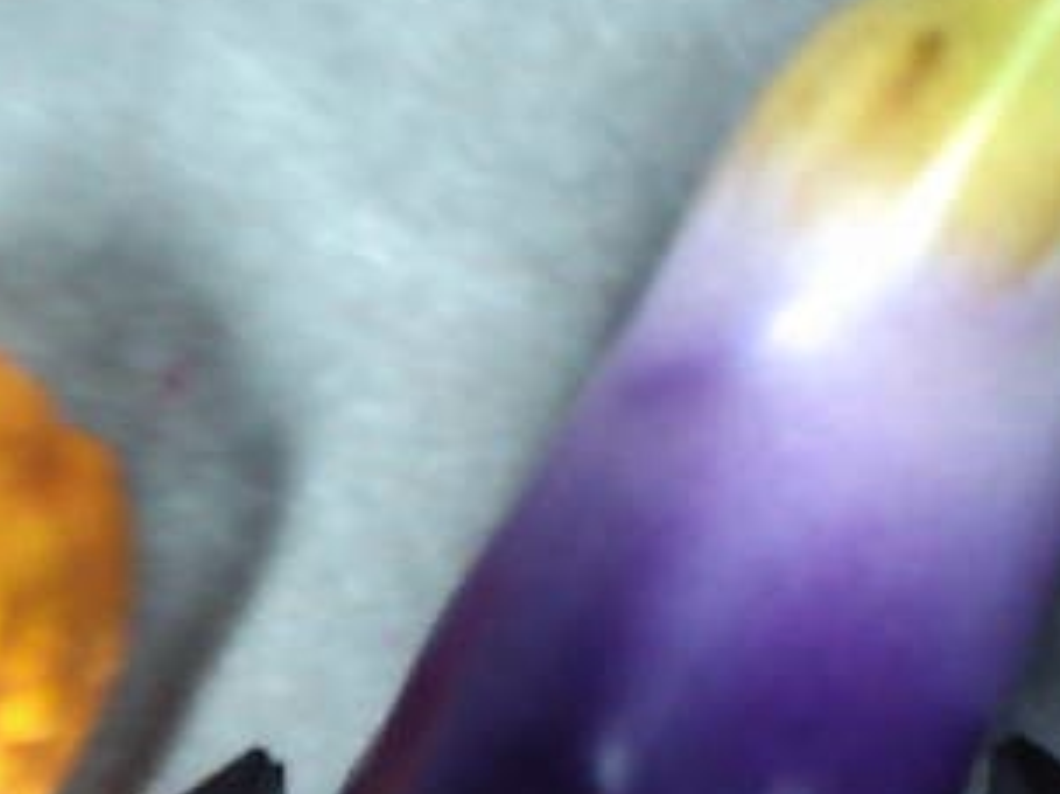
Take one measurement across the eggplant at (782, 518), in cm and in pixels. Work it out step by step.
Physical size ≈ 3.5 cm
Edge pixels: (559, 424), (1032, 625)
Size in the image = sqrt((1032 - 559)^2 + (625 - 424)^2) = 514 px
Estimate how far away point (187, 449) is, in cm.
14.7
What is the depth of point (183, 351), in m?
0.15
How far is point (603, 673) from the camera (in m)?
0.10
